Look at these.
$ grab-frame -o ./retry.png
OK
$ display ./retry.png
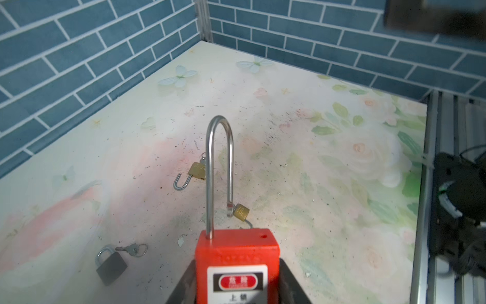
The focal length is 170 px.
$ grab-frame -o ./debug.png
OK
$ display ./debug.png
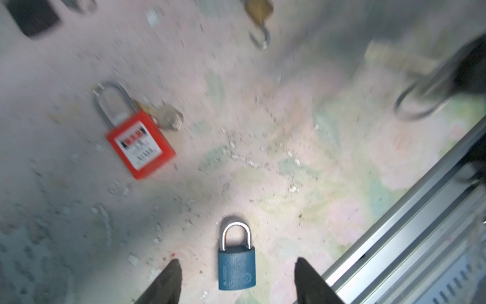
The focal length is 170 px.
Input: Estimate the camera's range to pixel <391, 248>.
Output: Approximately 19.8 centimeters.
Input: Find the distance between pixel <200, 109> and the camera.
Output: Approximately 17.9 centimeters.
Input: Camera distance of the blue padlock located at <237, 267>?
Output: Approximately 16.1 centimeters.
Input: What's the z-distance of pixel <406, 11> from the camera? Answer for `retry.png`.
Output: Approximately 8.6 centimeters.
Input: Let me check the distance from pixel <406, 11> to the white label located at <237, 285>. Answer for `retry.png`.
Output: Approximately 13.7 centimeters.
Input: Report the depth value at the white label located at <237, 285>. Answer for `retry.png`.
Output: Approximately 7.4 centimeters.
